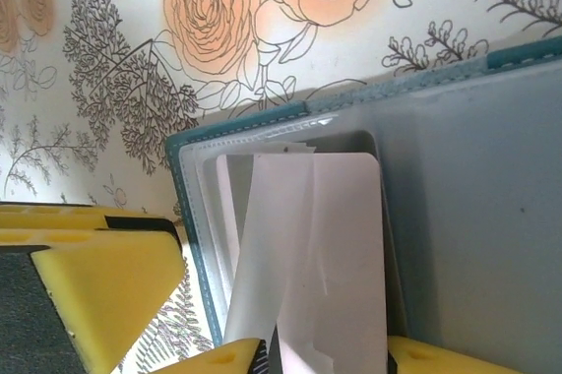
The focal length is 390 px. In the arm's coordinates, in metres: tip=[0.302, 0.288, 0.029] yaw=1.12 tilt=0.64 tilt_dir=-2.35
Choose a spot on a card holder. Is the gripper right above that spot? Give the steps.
Card holder: at (512, 199)
Where the gripper would land: (322, 354)
Offset right in the picture ≈ 0.037 m
Offset up in the picture ≈ 0.041 m
Picture right, in the arm's axes = (cos(yaw), sin(yaw)) = (cos(1.12), sin(1.12)) = (0.436, 0.900)
Picture up, in the arm's axes = (-sin(yaw), cos(yaw)) = (-0.900, 0.436)
Move = offset right * picture right + offset up * picture up = 0.037 * (0.436, 0.900) + 0.041 * (-0.900, 0.436) = (-0.021, 0.051) m
Goal = tip + move = (0.302, 0.288) + (-0.021, 0.051) = (0.281, 0.339) m
Length of the move = sqrt((-0.021)^2 + 0.051^2) = 0.055 m
Lined up (within 0.02 m)? 0.055 >= 0.02, so no
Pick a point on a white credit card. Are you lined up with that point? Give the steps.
White credit card: at (330, 258)
Where the gripper would land: (322, 354)
Offset right in the picture ≈ 0.005 m
Offset up in the picture ≈ 0.027 m
Picture right, in the arm's axes = (cos(yaw), sin(yaw)) = (cos(1.12), sin(1.12)) = (0.436, 0.900)
Picture up, in the arm's axes = (-sin(yaw), cos(yaw)) = (-0.900, 0.436)
Move = offset right * picture right + offset up * picture up = 0.005 * (0.436, 0.900) + 0.027 * (-0.900, 0.436) = (-0.022, 0.016) m
Goal = tip + move = (0.302, 0.288) + (-0.022, 0.016) = (0.280, 0.304) m
Length of the move = sqrt((-0.022)^2 + 0.016^2) = 0.027 m
Lined up (within 0.02 m)? 0.027 >= 0.02, so no
